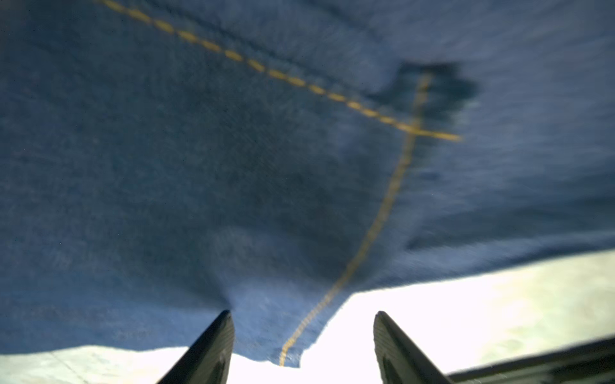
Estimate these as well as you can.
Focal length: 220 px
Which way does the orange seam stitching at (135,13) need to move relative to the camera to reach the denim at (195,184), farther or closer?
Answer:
farther
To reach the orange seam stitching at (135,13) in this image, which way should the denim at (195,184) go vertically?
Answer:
up
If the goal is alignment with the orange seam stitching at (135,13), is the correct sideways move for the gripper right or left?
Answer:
left
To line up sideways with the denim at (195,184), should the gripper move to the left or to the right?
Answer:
left
